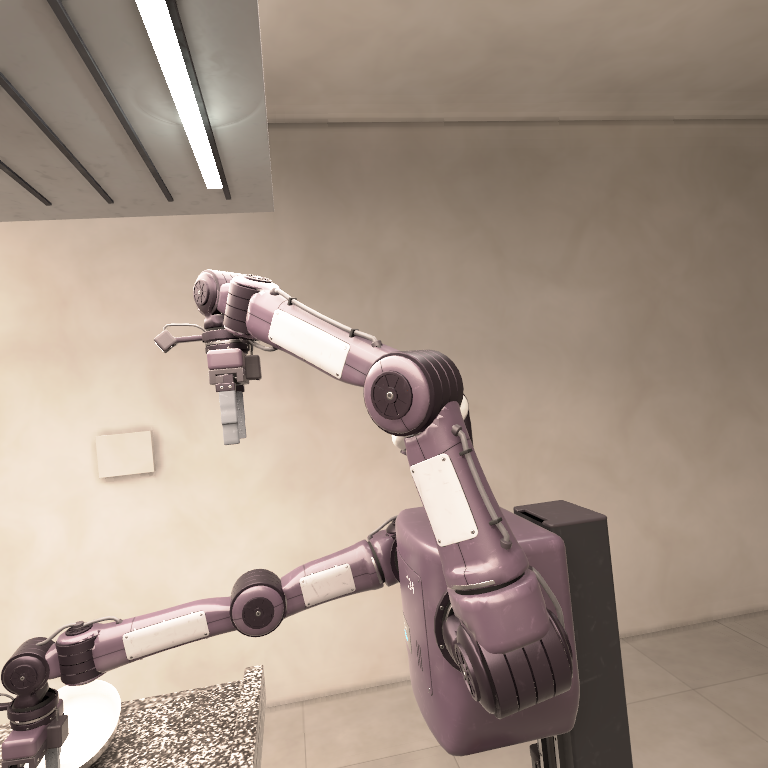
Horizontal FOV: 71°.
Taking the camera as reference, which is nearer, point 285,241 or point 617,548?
point 285,241

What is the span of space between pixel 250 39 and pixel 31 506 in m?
2.61

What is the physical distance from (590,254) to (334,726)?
2801 millimetres

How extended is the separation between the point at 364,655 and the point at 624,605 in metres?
1.50

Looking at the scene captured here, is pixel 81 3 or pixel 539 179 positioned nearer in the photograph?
pixel 81 3

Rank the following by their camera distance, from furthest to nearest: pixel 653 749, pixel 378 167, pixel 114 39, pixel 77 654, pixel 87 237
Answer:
pixel 378 167 > pixel 87 237 > pixel 653 749 > pixel 77 654 > pixel 114 39

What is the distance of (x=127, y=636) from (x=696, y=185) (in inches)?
144.28

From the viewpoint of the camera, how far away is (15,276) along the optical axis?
2.58 meters

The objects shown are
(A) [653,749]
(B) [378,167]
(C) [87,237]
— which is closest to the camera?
(A) [653,749]

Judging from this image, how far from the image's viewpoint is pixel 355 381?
63.2 centimetres

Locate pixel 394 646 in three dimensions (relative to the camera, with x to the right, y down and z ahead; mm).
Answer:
(55, 1381, 2833)

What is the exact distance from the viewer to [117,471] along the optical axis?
257.9cm

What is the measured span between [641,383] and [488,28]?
202.6 cm

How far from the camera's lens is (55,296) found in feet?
8.54

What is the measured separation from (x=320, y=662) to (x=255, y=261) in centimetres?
208.7

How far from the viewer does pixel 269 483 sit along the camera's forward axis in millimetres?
2749

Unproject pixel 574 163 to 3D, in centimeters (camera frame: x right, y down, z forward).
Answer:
(109.8, -127.1, 310.4)

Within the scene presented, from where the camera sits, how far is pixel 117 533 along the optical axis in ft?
8.59

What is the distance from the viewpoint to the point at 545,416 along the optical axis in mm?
3022

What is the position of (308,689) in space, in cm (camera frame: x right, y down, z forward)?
(-38.5, 155.9, 274.9)

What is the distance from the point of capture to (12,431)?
2.55m

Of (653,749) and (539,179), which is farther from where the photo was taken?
(539,179)

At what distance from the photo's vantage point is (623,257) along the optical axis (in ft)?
10.30
